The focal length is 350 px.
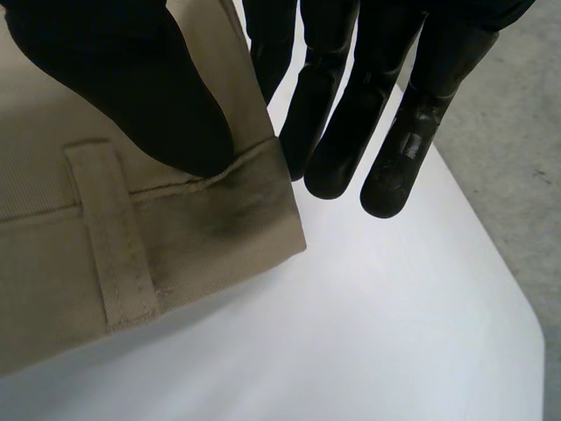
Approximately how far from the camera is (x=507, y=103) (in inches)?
20.34

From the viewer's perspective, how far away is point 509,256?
0.57 meters

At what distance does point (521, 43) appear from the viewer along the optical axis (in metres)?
0.49

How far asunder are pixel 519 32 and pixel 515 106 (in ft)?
0.34

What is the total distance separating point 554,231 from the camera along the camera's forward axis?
52.6cm

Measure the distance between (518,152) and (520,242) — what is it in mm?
148

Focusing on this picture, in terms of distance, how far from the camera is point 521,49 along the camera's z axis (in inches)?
19.27

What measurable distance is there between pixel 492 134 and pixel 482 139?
0.60 inches

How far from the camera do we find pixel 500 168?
0.55 metres

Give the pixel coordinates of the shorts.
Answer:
(52, 254)

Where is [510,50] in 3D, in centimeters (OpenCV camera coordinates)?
(33.9, -22.9, 49.7)

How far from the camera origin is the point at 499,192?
55.6cm

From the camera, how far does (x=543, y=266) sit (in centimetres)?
54.6

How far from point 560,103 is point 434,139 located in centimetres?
17.2

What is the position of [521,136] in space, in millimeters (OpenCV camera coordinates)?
(369, -108, 518)
